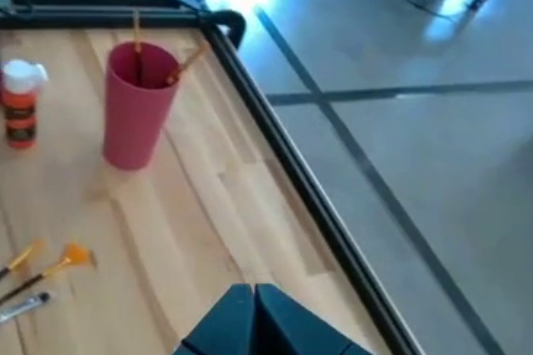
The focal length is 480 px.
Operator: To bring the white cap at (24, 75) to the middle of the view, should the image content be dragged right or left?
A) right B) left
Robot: A)
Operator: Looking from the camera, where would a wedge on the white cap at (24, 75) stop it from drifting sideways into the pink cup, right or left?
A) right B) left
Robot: A)
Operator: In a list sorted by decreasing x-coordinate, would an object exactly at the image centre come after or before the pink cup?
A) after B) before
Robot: B)
